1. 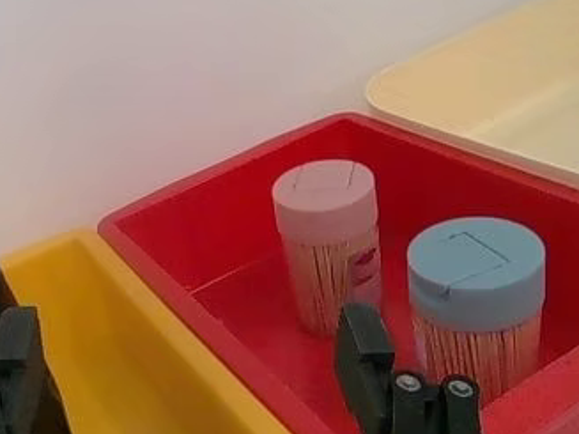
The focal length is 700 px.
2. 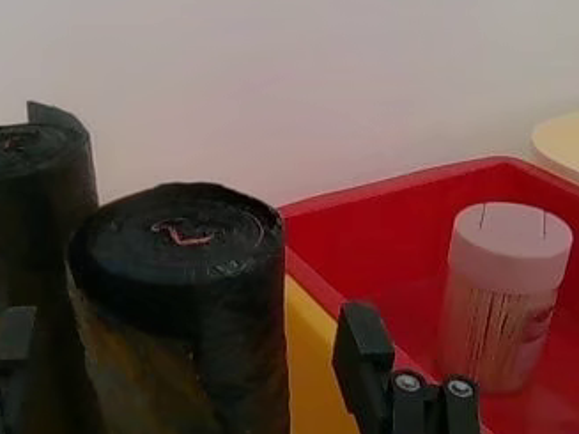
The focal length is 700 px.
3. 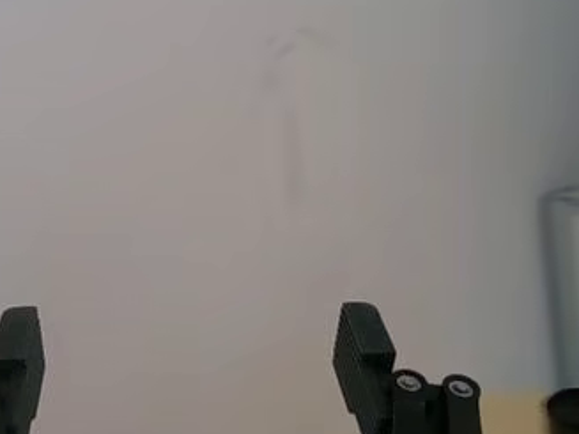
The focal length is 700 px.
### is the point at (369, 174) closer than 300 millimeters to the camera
no

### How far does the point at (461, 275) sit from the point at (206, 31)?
416 millimeters

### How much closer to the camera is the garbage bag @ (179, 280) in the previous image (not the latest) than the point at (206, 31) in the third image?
405 millimeters

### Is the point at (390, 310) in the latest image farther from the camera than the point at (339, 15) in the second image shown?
yes

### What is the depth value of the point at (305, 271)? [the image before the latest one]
322 millimeters

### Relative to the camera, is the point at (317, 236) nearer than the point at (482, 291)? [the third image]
yes

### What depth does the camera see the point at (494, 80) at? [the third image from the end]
542 millimeters

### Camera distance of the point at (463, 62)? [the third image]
808 millimeters

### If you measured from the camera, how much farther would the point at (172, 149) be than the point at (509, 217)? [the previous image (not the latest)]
67 millimeters

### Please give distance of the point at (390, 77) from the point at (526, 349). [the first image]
253 millimeters

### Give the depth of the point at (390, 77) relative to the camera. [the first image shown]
487 millimeters

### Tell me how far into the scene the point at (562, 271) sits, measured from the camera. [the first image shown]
338 millimeters

